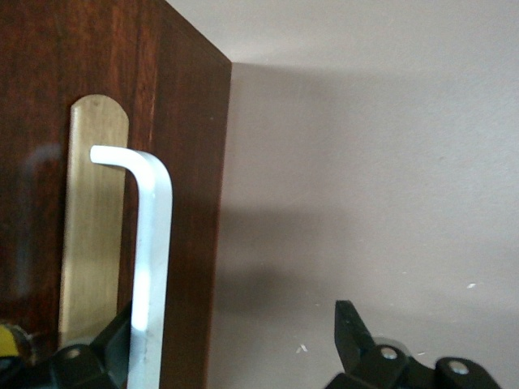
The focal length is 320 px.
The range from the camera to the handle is 5 in.
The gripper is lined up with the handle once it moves 1 in to the left and 3 in up.
